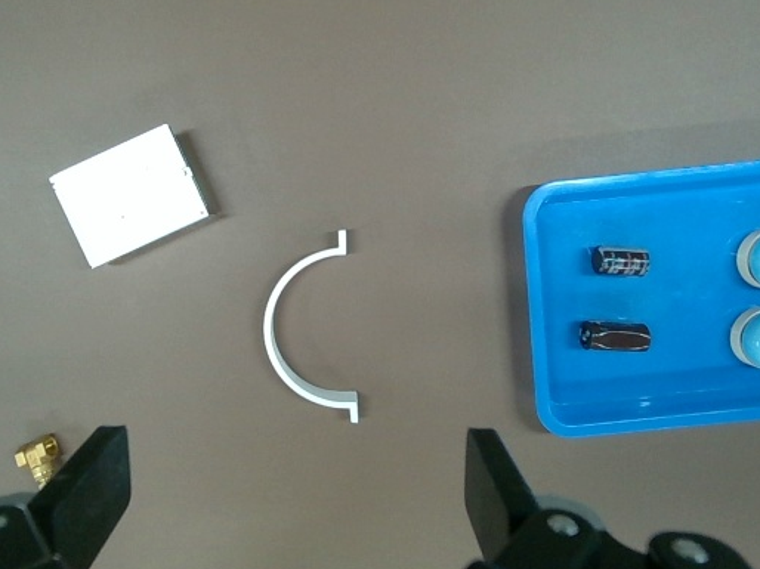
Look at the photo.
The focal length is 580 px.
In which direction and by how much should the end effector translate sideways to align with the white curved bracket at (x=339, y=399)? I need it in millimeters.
16 millimeters to the right

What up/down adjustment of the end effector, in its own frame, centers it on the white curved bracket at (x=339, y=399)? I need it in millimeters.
138 millimeters down

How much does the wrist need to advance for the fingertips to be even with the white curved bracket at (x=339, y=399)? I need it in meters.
roughly 0.419 meters

